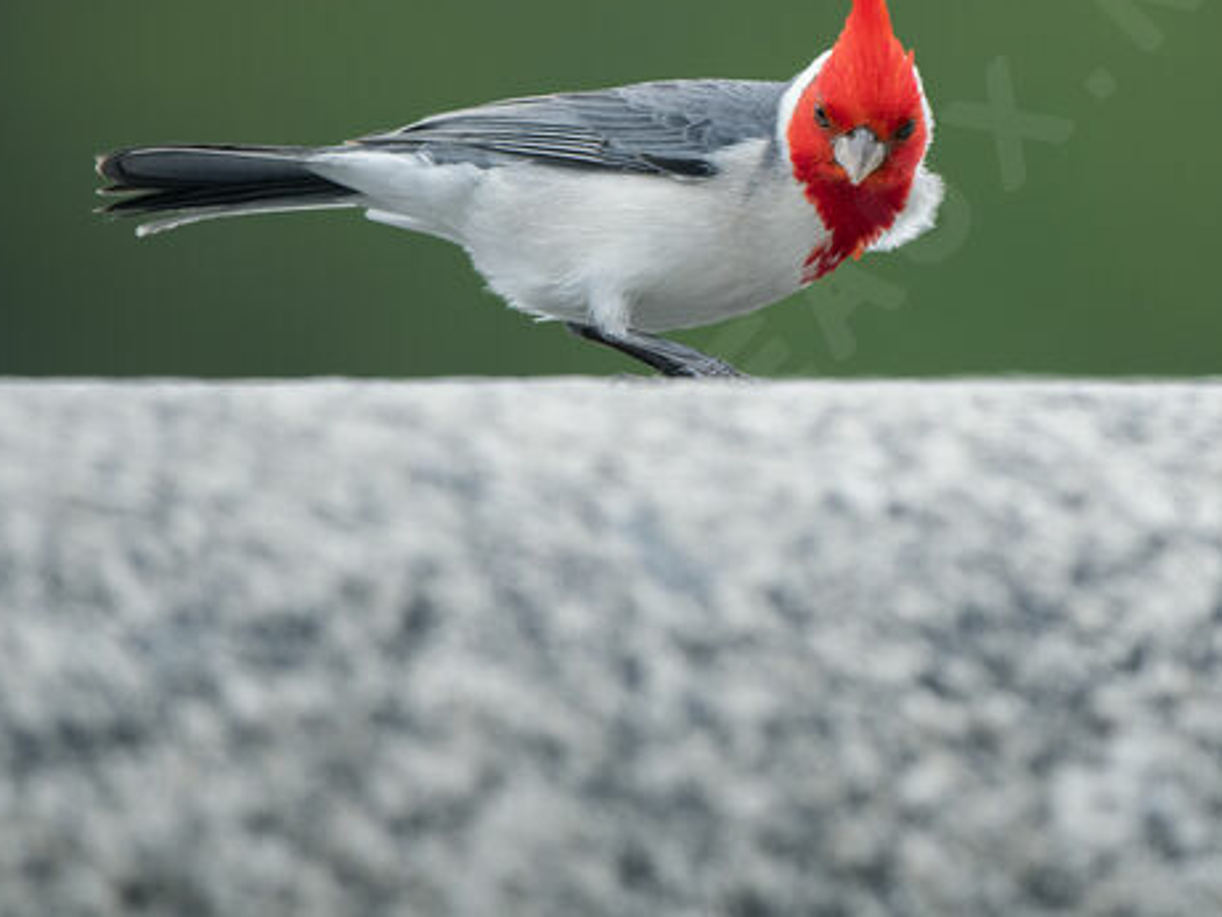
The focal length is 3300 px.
Not the length, the width: how wide is the bird? Tell me briefly.
Approximately 0.054 meters.
How far does the bird extend at its longest? Tell me briefly.
0.170 meters end to end.
